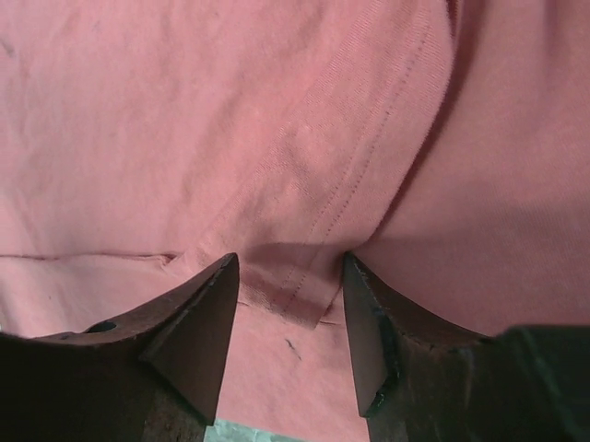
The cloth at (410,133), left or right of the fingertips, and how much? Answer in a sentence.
The lateral move that lines the hand up with the cloth is 1.7 in right.
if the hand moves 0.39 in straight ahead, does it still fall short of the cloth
yep
